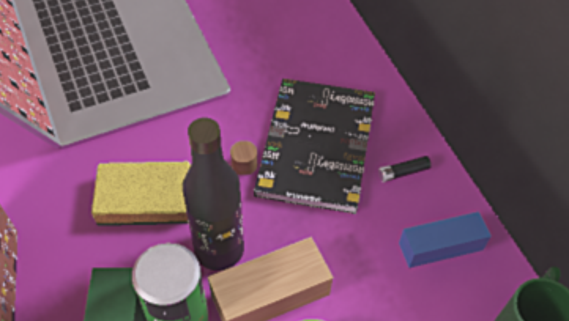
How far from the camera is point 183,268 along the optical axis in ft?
2.184

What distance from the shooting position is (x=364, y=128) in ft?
2.971

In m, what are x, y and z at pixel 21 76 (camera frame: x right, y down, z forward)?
(-0.343, -0.110, 0.895)

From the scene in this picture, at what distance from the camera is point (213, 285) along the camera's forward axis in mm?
737

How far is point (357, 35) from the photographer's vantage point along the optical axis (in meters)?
1.023

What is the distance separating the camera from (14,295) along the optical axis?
0.772 meters

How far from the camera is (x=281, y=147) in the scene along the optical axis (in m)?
0.885

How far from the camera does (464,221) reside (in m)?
0.804

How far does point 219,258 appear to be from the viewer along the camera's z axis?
0.774 metres

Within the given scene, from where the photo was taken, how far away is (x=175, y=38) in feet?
3.268
